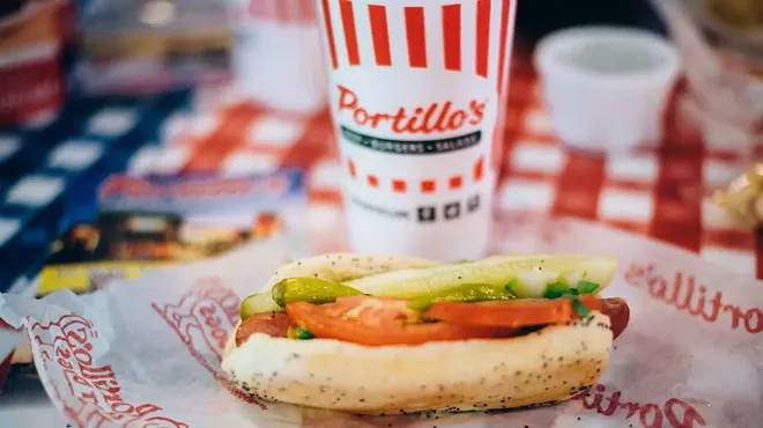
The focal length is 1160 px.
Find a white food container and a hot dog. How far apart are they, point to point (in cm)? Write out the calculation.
White food container: pixel (607, 86), depth ≈ 62.1 cm
Hot dog: pixel (428, 331), depth ≈ 45.3 cm
Difference across the image ≈ 15.4 cm
Depth difference = 62.1 − 45.3 = 16.8 cm
Total distance = √(difference across the image² + depth difference²) = √(15.4² + 16.8²) = 22.8 cm
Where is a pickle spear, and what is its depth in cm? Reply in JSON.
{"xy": [493, 275], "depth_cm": 47.3}
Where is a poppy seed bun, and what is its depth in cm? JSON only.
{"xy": [423, 371], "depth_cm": 44.9}
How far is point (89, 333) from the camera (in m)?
0.48
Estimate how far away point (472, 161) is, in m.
0.50
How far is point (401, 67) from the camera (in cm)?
47.2
